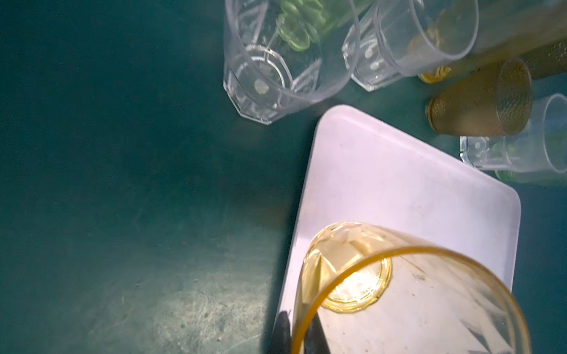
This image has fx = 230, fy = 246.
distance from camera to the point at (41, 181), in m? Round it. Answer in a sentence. Seen from the camera, the point at (41, 181) lies at a depth of 0.16 metres.
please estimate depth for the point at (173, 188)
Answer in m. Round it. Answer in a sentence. The distance from the camera to the point at (173, 188) is 0.19 metres.
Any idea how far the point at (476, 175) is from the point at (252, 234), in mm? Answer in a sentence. The vector from the point at (476, 175) to the point at (252, 234) has a length of 329 millimetres.
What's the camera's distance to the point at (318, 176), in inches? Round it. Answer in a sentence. The z-distance from the camera to the point at (318, 176) is 9 inches.
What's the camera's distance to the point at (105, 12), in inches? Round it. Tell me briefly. The point at (105, 12) sits 7 inches from the camera.
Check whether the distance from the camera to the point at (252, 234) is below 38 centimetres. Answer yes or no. yes
